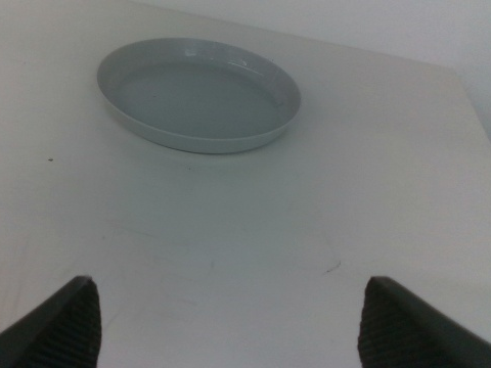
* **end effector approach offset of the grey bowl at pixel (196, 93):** 34.1 centimeters
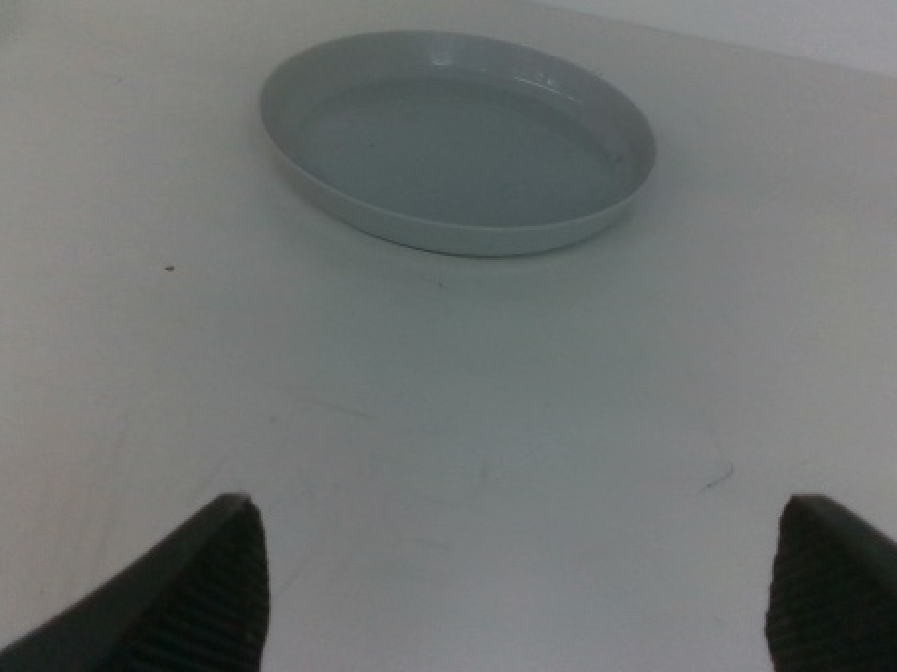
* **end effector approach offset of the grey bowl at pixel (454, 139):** 34.0 centimeters
